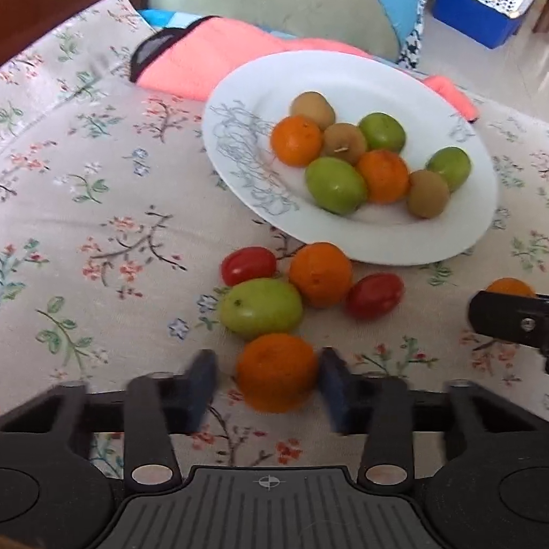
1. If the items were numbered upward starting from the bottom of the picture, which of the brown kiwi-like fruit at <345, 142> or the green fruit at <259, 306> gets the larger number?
the brown kiwi-like fruit
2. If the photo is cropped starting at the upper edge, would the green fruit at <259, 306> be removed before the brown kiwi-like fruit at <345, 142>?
no
